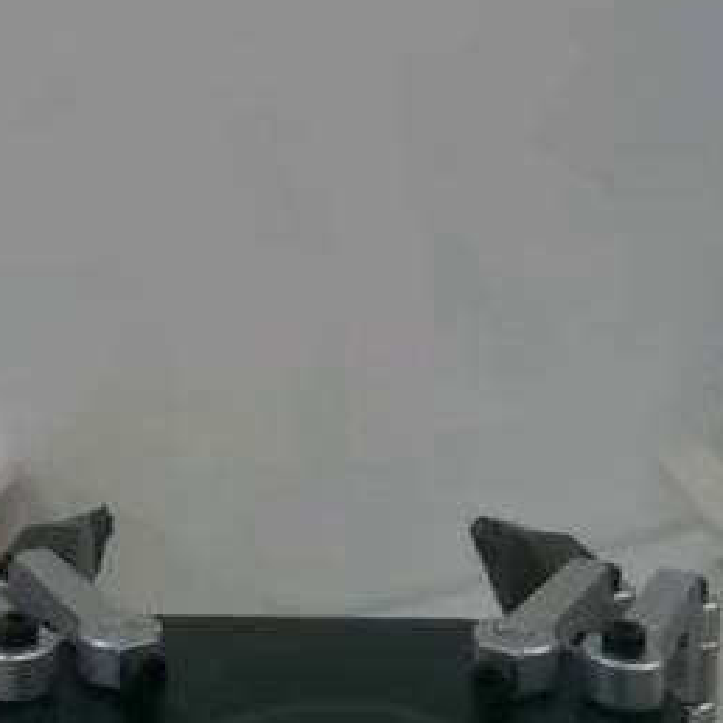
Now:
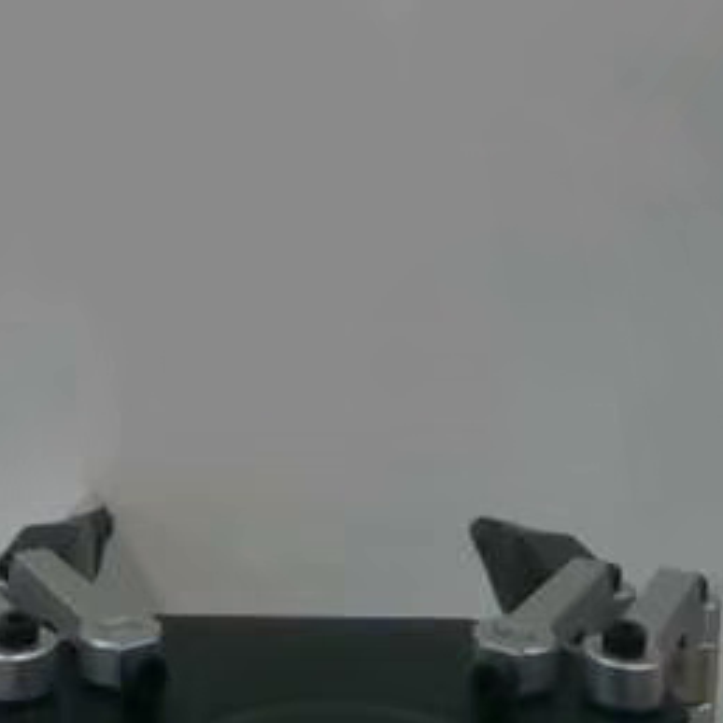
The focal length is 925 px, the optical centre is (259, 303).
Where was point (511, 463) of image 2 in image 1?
[418, 427]
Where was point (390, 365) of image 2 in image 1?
[302, 333]
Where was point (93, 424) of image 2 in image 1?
[13, 394]
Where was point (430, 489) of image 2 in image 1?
[341, 452]
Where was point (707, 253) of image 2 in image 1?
[601, 224]
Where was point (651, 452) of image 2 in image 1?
[550, 415]
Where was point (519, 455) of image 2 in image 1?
[426, 419]
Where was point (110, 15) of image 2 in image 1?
out of view
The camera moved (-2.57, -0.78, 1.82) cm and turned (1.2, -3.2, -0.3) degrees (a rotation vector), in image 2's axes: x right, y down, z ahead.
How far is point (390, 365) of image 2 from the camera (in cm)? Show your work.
Match in image 1: (302, 333)
Lens distortion: small
With the camera's turn undone = (302, 333) rotated by (-1.2, 3.2, 0.3) degrees = (354, 353)
Parallax in x = 354 - 390 = -36 px
Pixels from centre = 354 - 259 = 95 px
Depth = (focal length · move right - pixels from centre · move ahead) / parallax = (925 · (-2.57) - 95 · 1.82) / (-36) = (-2377.25 - 172.9) / (-36) = -2550.15 / (-36) = 70.8 cm
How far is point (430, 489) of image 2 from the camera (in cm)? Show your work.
Match in image 1: (341, 452)
Lens distortion: small
With the camera's turn undone = (341, 452) rotated by (-1.2, 3.2, 0.3) degrees = (393, 474)
Parallax in x = 393 - 430 = -37 px
Pixels from centre = 393 - 259 = 134 px
Depth = (focal length · move right - pixels from centre · move ahead) / parallax = (925 · (-2.57) - 134 · 1.82) / (-37) = (-2377.25 - 243.88) / (-37) = -2621.13 / (-37) = 70.8 cm
